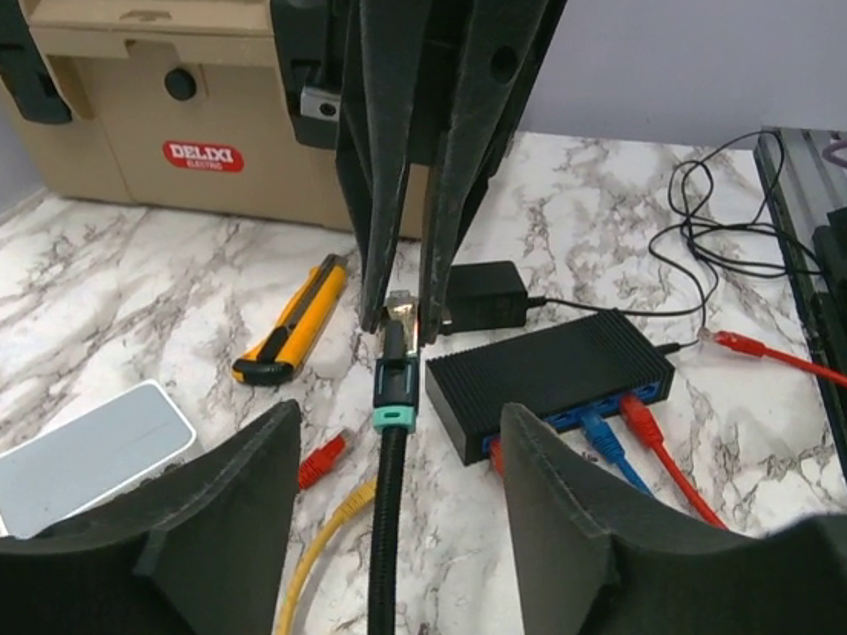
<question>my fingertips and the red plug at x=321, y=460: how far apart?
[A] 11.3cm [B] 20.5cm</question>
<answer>[B] 20.5cm</answer>
